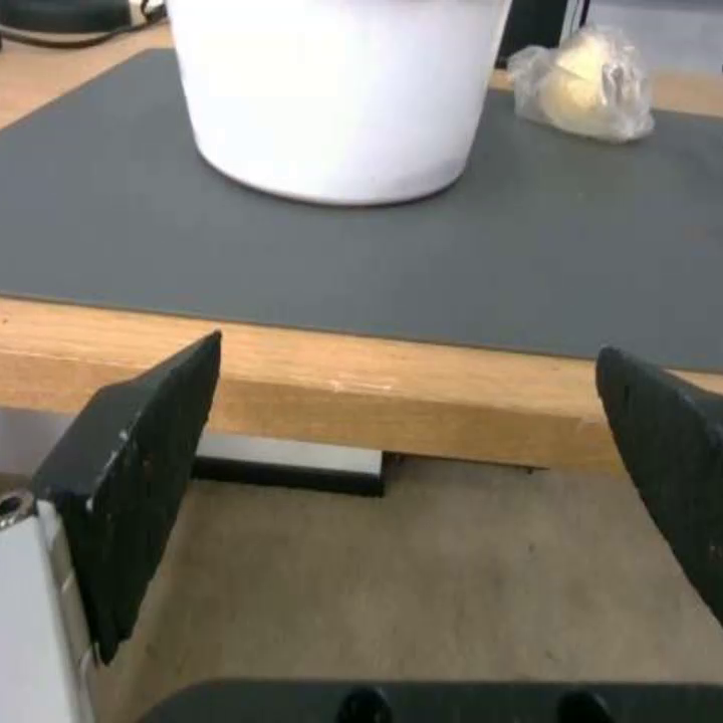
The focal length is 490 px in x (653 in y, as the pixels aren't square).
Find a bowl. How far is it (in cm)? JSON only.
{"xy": [334, 96], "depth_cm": 23.7}
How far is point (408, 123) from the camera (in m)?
0.253
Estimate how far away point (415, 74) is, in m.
0.240
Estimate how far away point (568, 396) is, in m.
0.186
